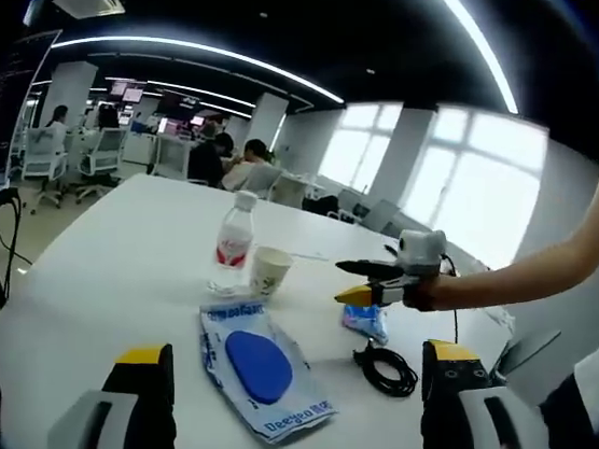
How far is the cup from me, looking through this camera? Tell me briefly.
=> Around 40.4 cm.
What's the grasp width for the bottle? Tell me briefly.
=> Something like 4.8 cm.
Distance between the small blue packet @ column 365, row 320 and the bottle @ column 236, row 236 please
Tell me briefly.
=> Roughly 28.0 cm.
Need the farther of the bottle and the small blue packet @ column 365, row 320 from the camera. Tell me briefly.
=> That would be the small blue packet.
